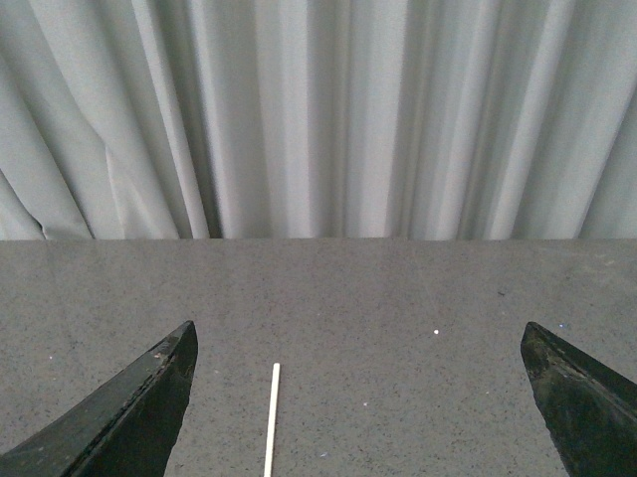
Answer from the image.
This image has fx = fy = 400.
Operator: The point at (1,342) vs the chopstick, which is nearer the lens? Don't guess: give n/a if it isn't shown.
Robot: chopstick
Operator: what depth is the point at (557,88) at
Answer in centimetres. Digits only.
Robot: 59.5
